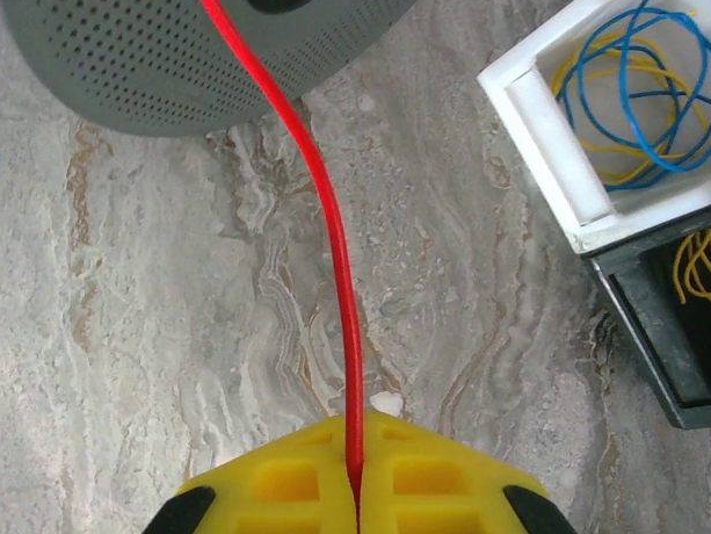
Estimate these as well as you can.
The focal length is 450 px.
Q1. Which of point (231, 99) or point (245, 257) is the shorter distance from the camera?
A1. point (231, 99)

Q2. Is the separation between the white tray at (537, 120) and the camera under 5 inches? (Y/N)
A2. N

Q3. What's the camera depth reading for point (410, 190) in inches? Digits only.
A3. 11

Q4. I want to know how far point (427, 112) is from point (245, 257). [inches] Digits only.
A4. 6

